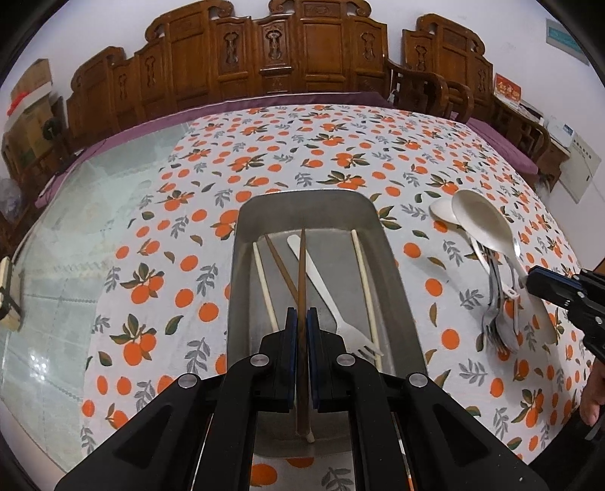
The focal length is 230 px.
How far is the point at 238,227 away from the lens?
0.631ft

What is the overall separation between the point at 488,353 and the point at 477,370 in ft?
0.081

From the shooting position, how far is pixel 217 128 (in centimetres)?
44.7

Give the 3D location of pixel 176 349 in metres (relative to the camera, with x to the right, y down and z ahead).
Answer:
(-0.114, 0.083, 0.176)

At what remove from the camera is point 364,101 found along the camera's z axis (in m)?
0.873

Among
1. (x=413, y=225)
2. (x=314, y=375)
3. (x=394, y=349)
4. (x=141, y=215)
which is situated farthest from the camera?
(x=141, y=215)

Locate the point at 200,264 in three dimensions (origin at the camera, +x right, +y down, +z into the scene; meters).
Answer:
(-0.108, 0.008, 0.230)

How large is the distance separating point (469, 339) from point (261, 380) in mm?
207

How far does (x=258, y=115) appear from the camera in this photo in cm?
47.9

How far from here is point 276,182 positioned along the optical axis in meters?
0.306

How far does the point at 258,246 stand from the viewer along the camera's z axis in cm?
23.7

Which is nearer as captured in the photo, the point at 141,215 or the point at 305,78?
the point at 141,215

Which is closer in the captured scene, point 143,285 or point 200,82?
point 143,285

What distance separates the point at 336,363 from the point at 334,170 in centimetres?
30.0

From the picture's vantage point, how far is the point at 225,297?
207 millimetres

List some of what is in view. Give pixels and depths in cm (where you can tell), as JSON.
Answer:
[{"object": "white fork", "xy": [325, 291], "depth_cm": 20.1}, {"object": "brown chopstick", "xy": [301, 272]}, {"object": "metal tray", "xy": [394, 273], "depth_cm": 16.6}, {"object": "orange-print cloth", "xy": [340, 159], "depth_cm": 34.4}]

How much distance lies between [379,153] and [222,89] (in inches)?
40.82

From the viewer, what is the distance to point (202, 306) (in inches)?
7.96
